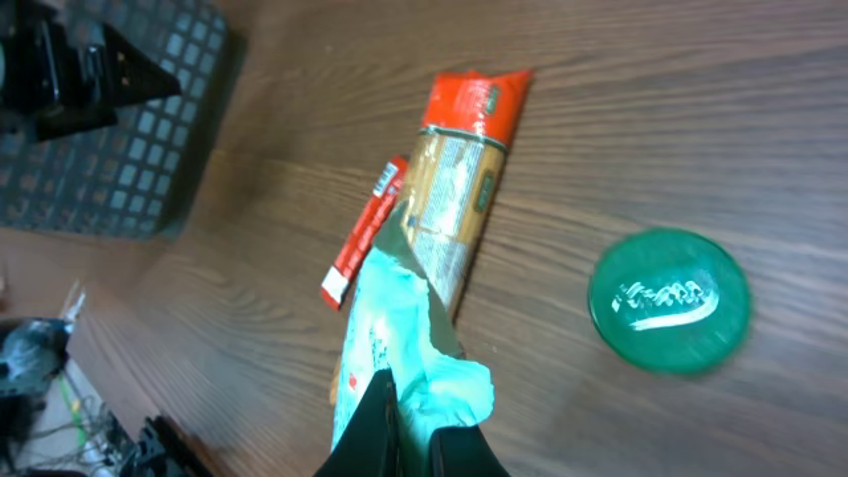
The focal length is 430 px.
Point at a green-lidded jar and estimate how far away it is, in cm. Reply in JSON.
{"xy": [669, 293], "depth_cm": 18.9}
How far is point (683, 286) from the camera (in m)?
0.187
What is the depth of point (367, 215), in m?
0.408
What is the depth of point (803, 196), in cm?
23.5
